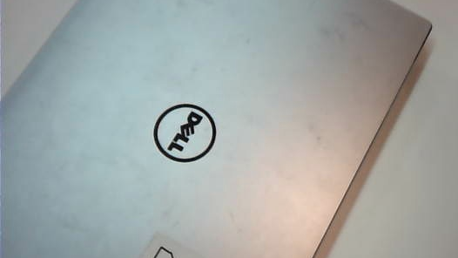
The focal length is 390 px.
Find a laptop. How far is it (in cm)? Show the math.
Position in the image: (218, 118)
Edges: (12, 87), (320, 239)
Apparent size = sqrt((320 - 12)^2 + (239 - 87)^2) = 343 px
Real size: about 22.4 cm
Depth = focal length * real size / apparent size = 390 * 22.4 / 343 = 25.5 cm
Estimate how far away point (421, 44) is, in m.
0.29
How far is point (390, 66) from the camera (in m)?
0.28
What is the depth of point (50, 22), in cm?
29.1
